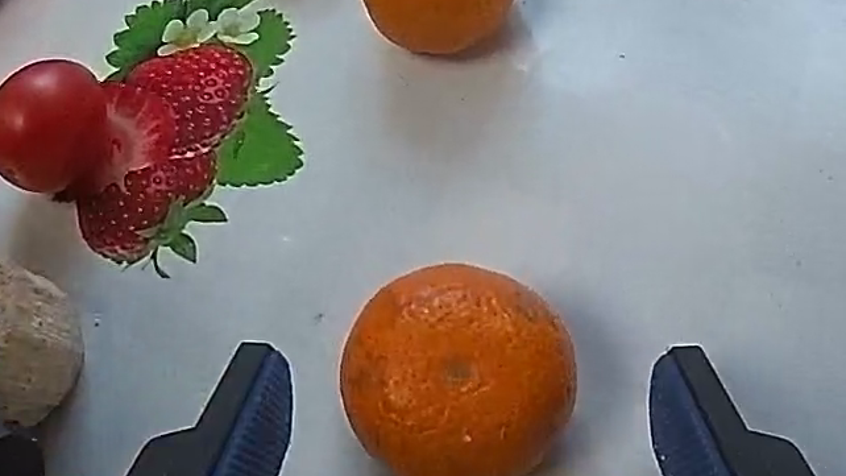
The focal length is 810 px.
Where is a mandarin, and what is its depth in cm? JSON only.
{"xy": [456, 376], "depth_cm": 11.3}
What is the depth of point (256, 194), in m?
0.173
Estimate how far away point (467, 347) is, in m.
0.114
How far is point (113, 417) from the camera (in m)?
0.150
